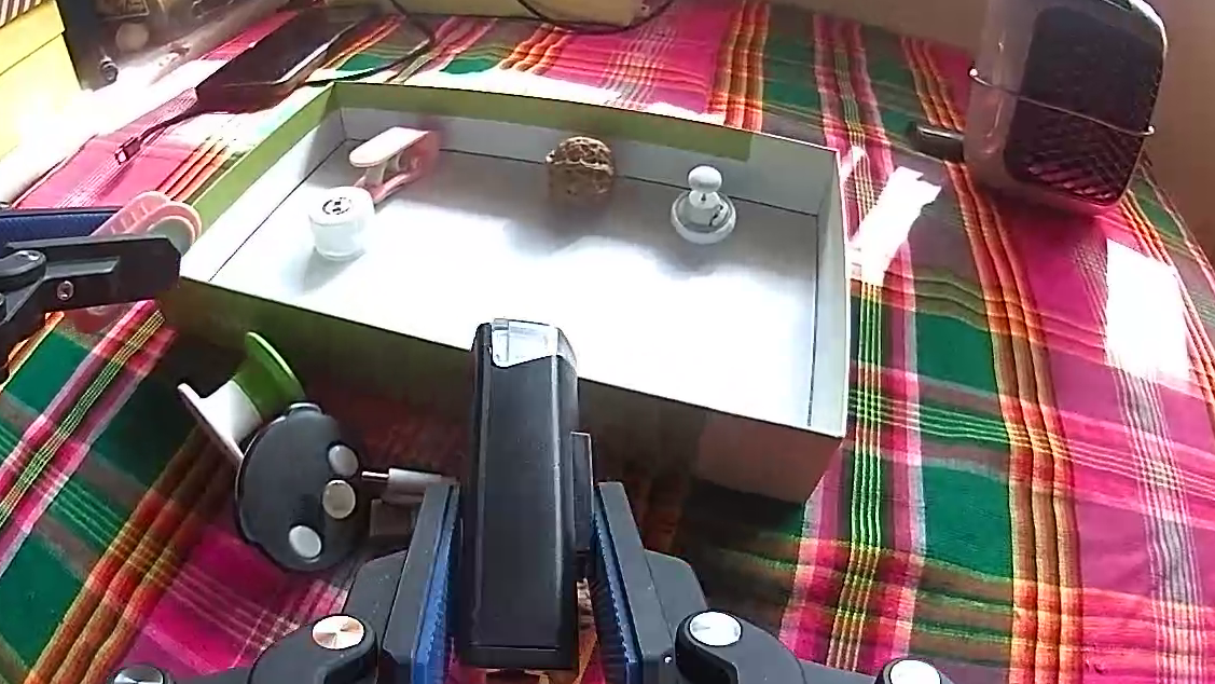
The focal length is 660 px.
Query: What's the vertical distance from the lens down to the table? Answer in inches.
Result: 6.6 inches
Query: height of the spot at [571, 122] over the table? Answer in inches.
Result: 1.1 inches
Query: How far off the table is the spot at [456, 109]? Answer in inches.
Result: 1.1 inches
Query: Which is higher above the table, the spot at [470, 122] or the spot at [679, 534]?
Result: the spot at [470, 122]
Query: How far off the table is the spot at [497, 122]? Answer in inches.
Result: 0.9 inches
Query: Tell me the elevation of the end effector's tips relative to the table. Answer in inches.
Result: 1.9 inches
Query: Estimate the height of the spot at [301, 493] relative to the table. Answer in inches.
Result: 0.8 inches
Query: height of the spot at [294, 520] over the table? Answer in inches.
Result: 0.7 inches
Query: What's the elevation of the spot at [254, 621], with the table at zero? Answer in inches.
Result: 0.0 inches
